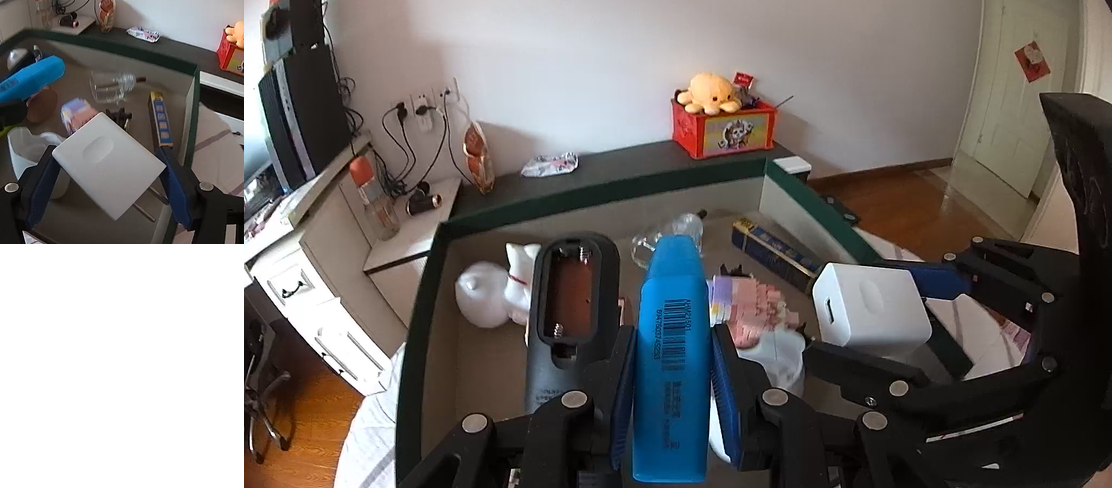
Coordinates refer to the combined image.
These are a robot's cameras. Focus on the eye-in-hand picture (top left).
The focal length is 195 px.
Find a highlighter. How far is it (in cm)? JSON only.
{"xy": [22, 83], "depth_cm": 13.0}
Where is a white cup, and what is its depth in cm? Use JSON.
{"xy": [29, 153], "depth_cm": 12.7}
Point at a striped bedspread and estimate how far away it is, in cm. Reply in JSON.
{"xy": [215, 146], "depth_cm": 19.6}
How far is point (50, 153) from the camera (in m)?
0.103
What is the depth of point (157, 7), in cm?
100.9
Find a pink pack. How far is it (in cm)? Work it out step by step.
Location: (78, 115)
Opposite edges: (63, 123), (88, 102)
Span in the image = sqrt((88 - 63)**2 + (123 - 102)**2) = 33 px
Physical span ~ 2.9 cm
Depth = focal length * physical span / span in the image = 195 * 2.9 / 33 = 17.1 cm
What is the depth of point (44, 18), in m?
1.000
